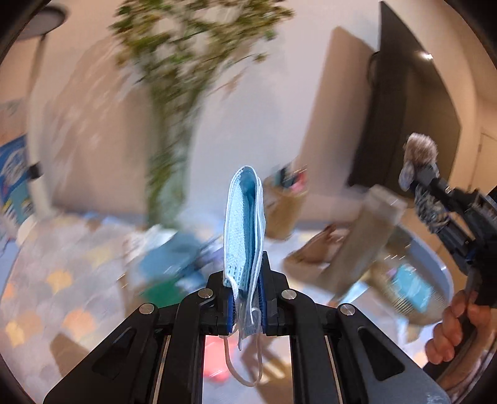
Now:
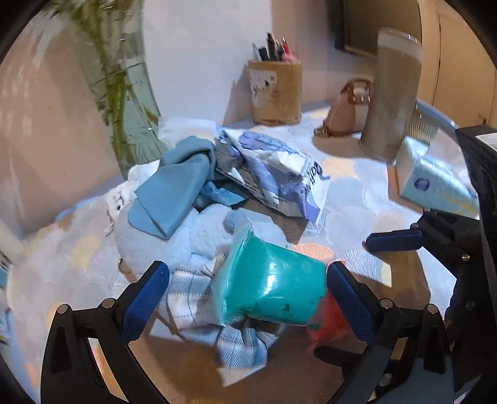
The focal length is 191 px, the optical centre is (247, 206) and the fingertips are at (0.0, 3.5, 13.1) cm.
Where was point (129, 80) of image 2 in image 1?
[175, 166]
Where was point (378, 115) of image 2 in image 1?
[343, 257]
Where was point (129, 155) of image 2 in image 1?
[155, 212]
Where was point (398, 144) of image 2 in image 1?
[350, 284]
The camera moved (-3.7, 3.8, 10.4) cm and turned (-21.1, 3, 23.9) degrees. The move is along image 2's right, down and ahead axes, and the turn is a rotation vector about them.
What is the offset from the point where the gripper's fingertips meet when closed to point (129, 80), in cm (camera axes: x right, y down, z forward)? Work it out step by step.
In image 1: (175, 166)
Lens distortion: too large to triangulate
Depth by eye ≈ 15.7 cm
Right of the camera ≈ -14.1 cm
Down from the camera ≈ -15.1 cm
From the fingertips = (right, down, depth) - fingertips = (-14.1, -15.1, 15.7) - (0.0, 3.5, 13.1) = (-14.1, -18.6, 2.6) cm
Would the fingertips close on that exact spot? no
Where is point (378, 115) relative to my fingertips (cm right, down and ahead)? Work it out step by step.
In image 1: (343, 257)
Lens distortion: too large to triangulate
Depth by eye ≈ 19.5 cm
Right of the camera ≈ 18.2 cm
Down from the camera ≈ -12.6 cm
From the fingertips = (right, down, depth) - fingertips = (18.2, -12.6, 19.5) - (0.0, 3.5, 13.1) = (18.2, -16.1, 6.4) cm
Would the fingertips close on that exact spot? no
